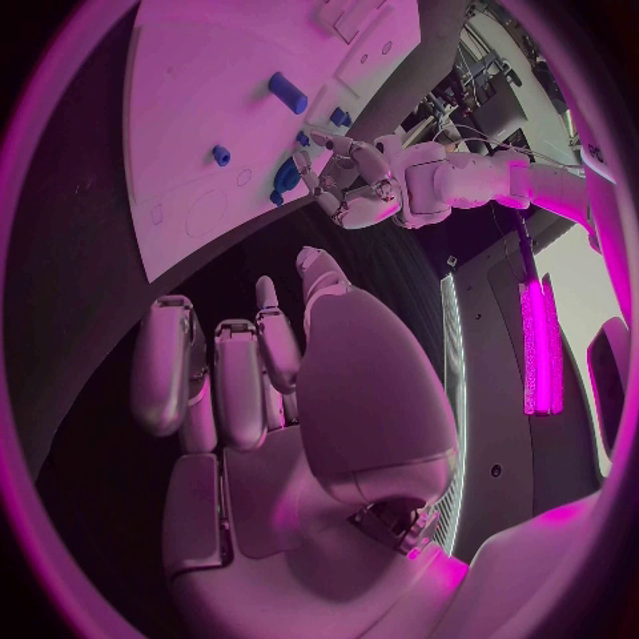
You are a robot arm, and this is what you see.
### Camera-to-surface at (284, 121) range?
About 6.7 inches

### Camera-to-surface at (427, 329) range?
About 73.3 inches

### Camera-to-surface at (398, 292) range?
About 60.6 inches

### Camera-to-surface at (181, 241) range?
About 7.4 inches

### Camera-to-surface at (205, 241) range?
About 9.2 inches

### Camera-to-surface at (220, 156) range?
About 4.8 inches

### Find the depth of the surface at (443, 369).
About 79.1 inches

